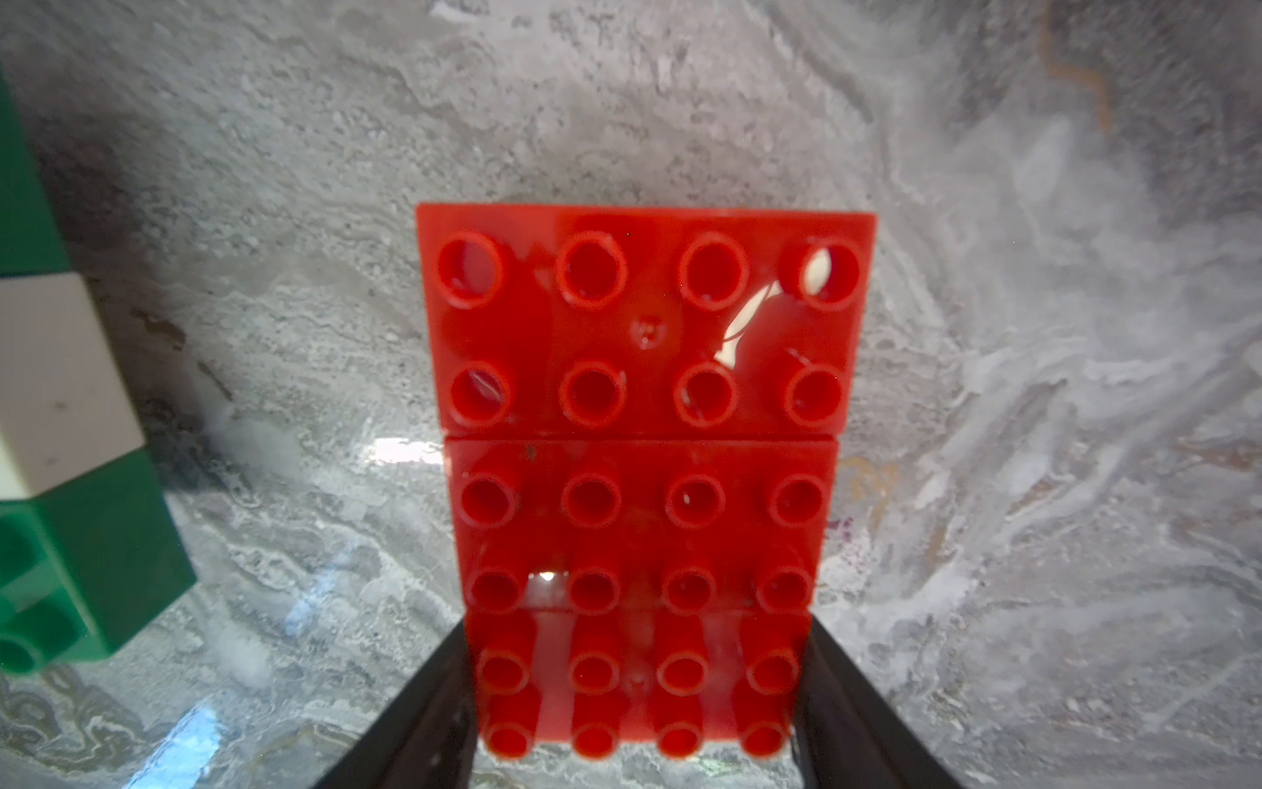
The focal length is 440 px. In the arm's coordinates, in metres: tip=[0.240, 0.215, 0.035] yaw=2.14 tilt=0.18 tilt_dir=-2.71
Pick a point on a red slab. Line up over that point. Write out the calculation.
Red slab: pixel (641, 409)
Spot straight below the gripper: (634, 639)
Gap right in the image ≈ 0.000 m
Gap up in the image ≈ 0.054 m
Image right, in the arm's axes = (cos(yaw), sin(yaw)) = (cos(2.14), sin(2.14)) = (-0.539, 0.842)
Image up, in the arm's axes = (-sin(yaw), cos(yaw)) = (-0.842, -0.539)
Move = gap right × image right + gap up × image up = 0.000 × (-0.539, 0.842) + 0.054 × (-0.842, -0.539) = (-0.045, -0.029) m
New position = tip + move = (0.240, 0.215) + (-0.045, -0.029) = (0.195, 0.186) m
Distance to move = √((-0.045)² + (-0.029)²) = 0.054 m
Lined up already (within 0.02 m)? 0.054 ≥ 0.02, so no
